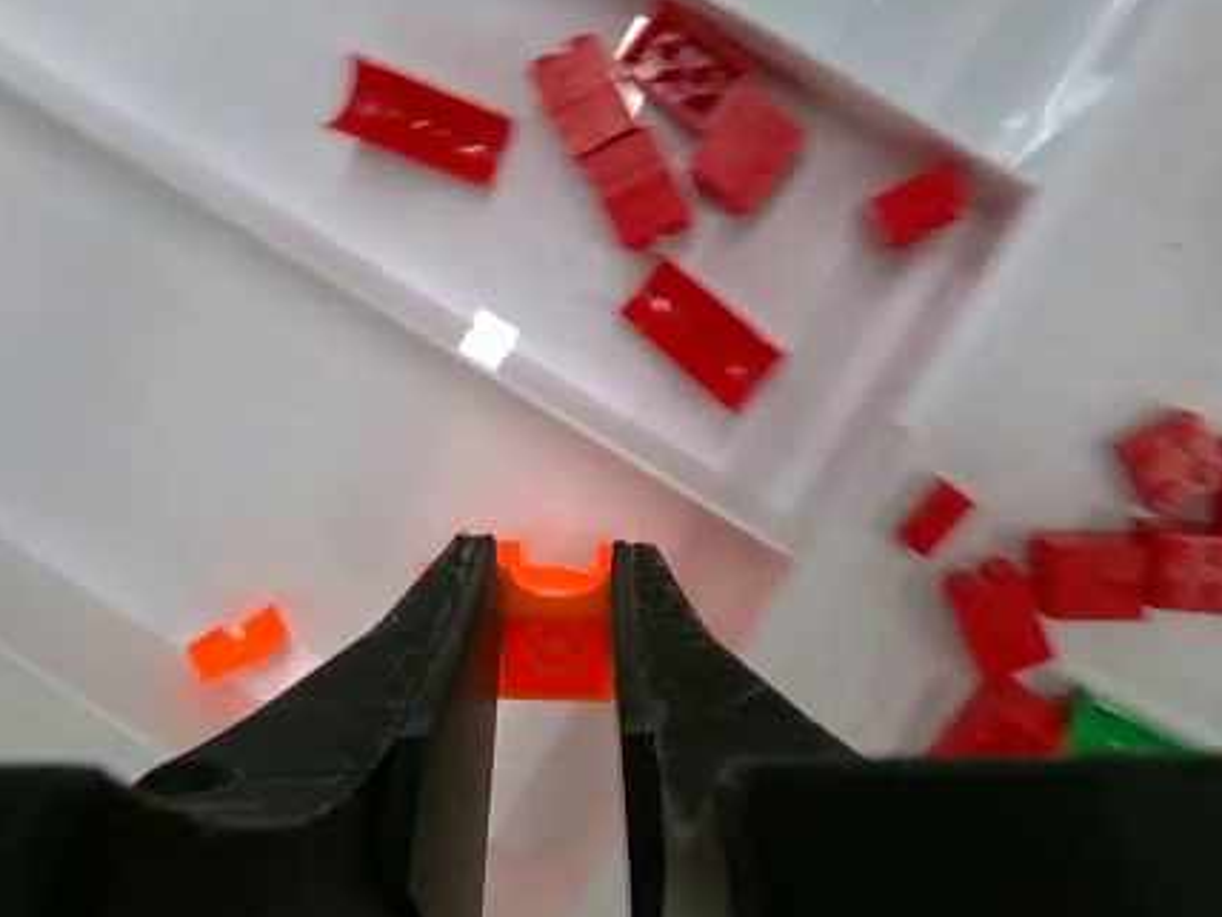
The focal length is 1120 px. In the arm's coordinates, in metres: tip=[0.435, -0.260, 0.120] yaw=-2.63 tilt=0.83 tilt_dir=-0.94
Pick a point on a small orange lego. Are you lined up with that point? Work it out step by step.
Small orange lego: at (555, 632)
Spot straight below the gripper: (552, 563)
Gap right in the image ≈ 0.002 m
Gap up in the image ≈ -0.007 m
Image right, in the arm's axes = (cos(yaw), sin(yaw)) = (cos(-2.63), sin(-2.63)) = (-0.872, -0.490)
Image up, in the arm's axes = (-sin(yaw), cos(yaw)) = (0.490, -0.872)
Move = gap right * image right + gap up * image up = 0.002 * (-0.872, -0.490) + (-0.007) * (0.490, -0.872) = (-0.005, 0.005) m
New position = tip + move = (0.435, -0.260) + (-0.005, 0.005) = (0.430, -0.255) m
Length of the move = sqrt((-0.005)^2 + 0.005^2) = 0.007 m
Lined up (within 0.02 m)? 0.007 < 0.02, so yes
